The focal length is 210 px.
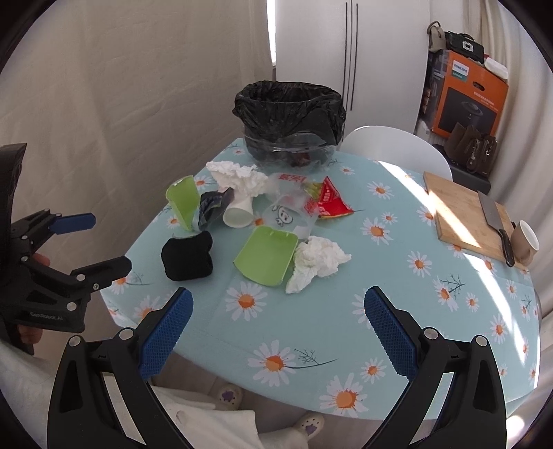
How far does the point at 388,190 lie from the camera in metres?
0.45

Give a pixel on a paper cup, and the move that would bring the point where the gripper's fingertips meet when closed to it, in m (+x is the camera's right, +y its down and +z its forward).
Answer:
(238, 212), offset (-0.064, -0.065, 0.224)

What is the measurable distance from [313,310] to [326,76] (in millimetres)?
1407

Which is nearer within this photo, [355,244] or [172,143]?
[355,244]

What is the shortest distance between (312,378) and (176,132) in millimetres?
780

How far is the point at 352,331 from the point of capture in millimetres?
252

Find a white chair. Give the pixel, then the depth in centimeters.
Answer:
(391,144), 56.9 centimeters

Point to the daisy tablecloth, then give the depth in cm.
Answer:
(311, 328), 26.0 cm

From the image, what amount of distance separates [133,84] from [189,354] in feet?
2.18

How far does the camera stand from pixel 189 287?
1.000ft

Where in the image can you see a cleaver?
[496,224]

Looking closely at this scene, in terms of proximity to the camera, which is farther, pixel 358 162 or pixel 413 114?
pixel 413 114

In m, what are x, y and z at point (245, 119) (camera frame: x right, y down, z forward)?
(-0.063, -0.227, 0.392)

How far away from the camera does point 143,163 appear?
54.4cm

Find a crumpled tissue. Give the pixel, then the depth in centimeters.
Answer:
(316, 263), 29.4 centimeters

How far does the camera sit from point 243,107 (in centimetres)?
37.8

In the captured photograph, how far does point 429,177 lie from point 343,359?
0.52 m

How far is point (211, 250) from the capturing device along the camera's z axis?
1.155ft

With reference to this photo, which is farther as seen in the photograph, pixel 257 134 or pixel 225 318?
pixel 257 134

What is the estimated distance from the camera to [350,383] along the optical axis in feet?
0.67

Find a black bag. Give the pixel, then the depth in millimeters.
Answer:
(290, 117), 358 millimeters

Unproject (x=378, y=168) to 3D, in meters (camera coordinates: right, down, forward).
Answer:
(0.277, -0.167, 0.513)

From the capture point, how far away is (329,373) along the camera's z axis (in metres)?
0.22
